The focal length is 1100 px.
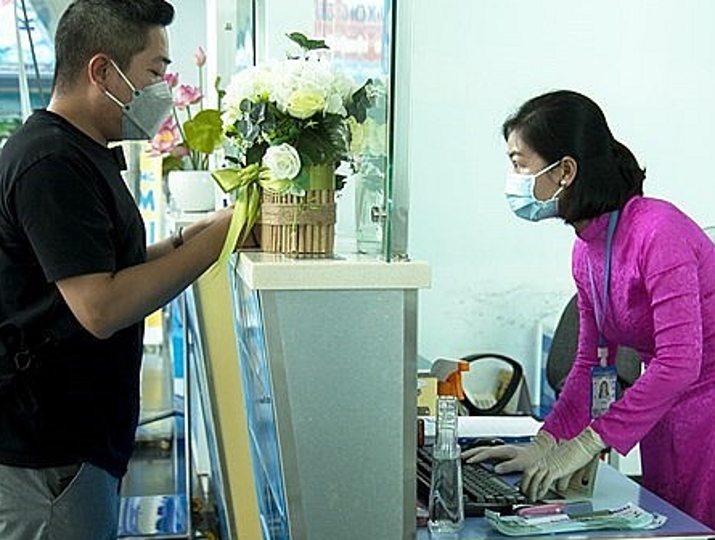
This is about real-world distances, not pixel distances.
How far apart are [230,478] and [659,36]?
3238mm

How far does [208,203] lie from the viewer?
4.28m

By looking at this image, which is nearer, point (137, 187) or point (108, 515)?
point (108, 515)

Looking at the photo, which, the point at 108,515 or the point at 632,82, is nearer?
the point at 108,515

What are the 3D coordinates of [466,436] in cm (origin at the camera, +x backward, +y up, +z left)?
(-264, -40, -26)

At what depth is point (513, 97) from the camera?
5221 mm

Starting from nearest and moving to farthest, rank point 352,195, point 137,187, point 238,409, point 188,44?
point 352,195, point 238,409, point 137,187, point 188,44

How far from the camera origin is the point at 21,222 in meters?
1.96

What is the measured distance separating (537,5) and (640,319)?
10.00 ft

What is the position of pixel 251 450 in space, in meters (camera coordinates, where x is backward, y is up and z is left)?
(-2.87, -0.47, 0.28)

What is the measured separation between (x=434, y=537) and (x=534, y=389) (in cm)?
342

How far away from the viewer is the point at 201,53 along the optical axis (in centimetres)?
440

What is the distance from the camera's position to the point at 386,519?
2.00 metres

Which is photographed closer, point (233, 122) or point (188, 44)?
point (233, 122)

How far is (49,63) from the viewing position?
15.4 meters

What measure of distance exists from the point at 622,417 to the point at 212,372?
50.9 inches

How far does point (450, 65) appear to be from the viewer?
203 inches

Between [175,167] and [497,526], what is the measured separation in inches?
107

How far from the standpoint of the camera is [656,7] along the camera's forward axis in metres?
5.18

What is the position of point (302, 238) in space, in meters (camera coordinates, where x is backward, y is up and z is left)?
(-2.08, 0.06, 0.10)

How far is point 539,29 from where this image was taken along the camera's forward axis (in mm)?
5180

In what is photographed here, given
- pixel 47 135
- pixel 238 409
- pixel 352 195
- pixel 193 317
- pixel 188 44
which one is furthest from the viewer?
pixel 188 44

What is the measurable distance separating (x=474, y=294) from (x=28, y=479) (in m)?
3.50
